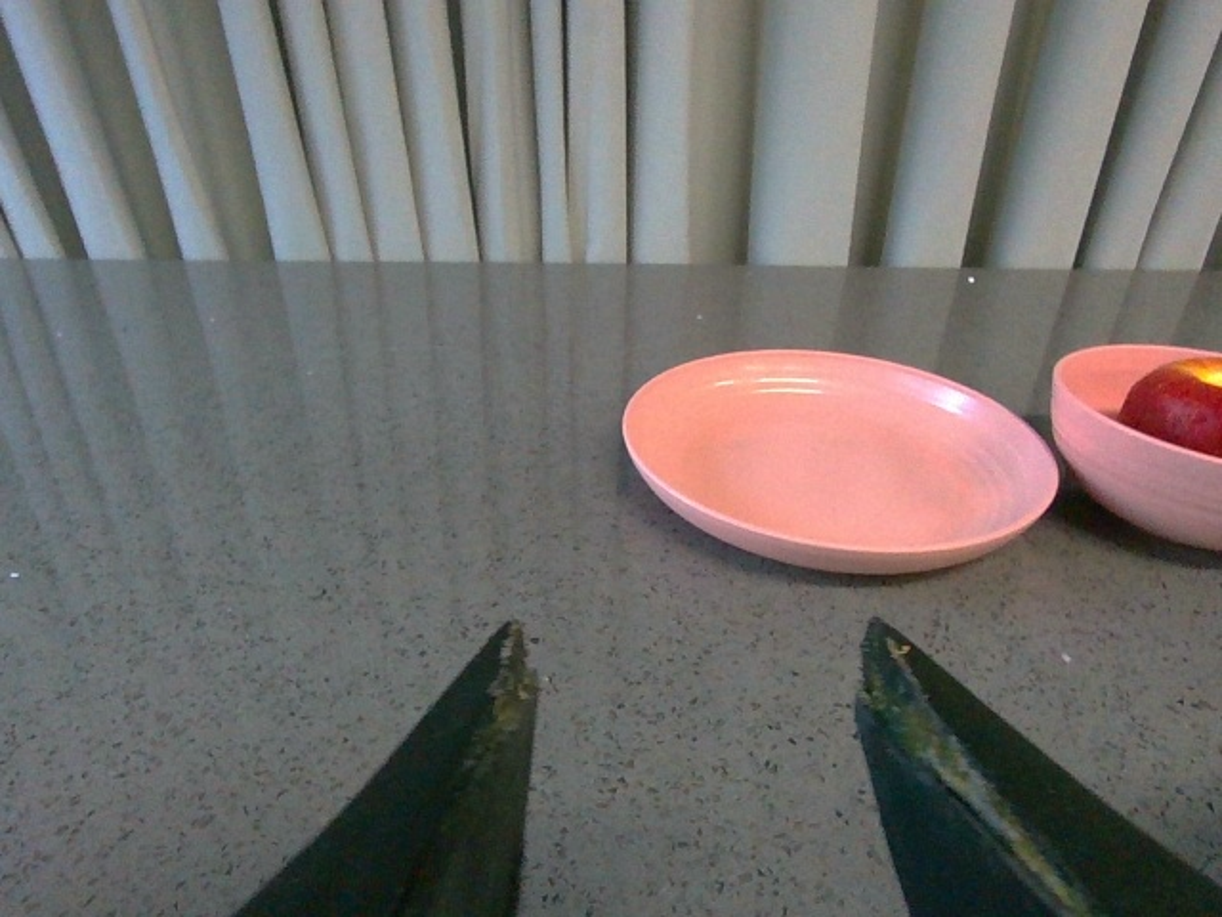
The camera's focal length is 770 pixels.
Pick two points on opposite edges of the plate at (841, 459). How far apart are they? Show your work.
True span: about 18.4 cm
Opposite edges: (621, 419), (1050, 505)
Span in pixels = sqrt((1050 - 621)^2 + (505 - 419)^2) = 438 px
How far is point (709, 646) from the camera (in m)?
0.270
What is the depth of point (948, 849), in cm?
7.4
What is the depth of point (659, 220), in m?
0.701
